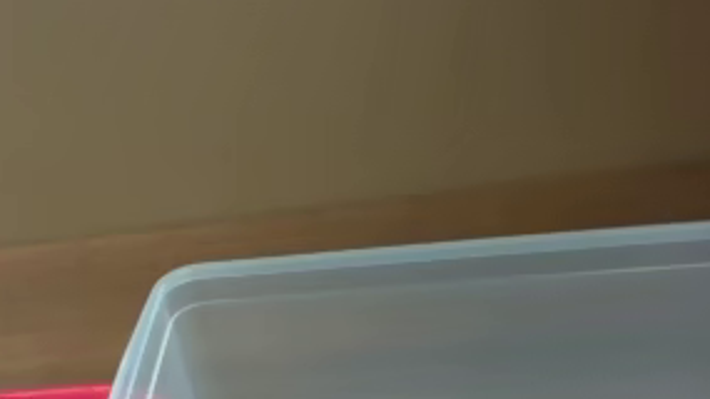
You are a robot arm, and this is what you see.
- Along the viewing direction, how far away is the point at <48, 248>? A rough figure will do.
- 23 in
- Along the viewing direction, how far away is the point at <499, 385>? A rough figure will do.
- 14 in
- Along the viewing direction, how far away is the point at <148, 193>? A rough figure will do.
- 24 in
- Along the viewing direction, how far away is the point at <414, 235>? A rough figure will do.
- 23 in
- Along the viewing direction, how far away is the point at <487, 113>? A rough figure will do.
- 24 in
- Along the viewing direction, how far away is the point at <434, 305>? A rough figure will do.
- 13 in
